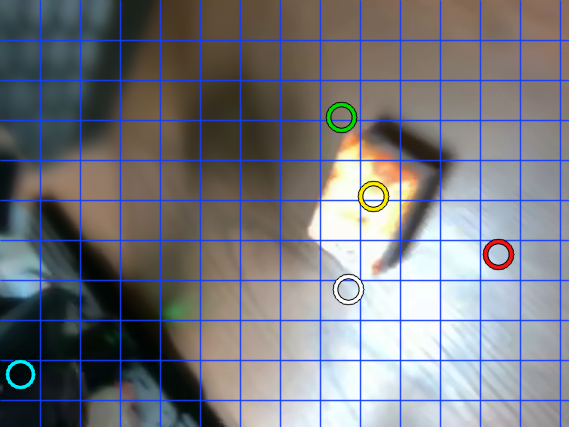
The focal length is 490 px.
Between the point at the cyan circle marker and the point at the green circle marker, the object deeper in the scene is the point at the green circle marker.
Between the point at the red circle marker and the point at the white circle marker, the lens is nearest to the point at the red circle marker.
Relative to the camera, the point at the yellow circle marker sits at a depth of 10.6 inches.
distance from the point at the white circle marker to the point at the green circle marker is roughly 4.5 inches
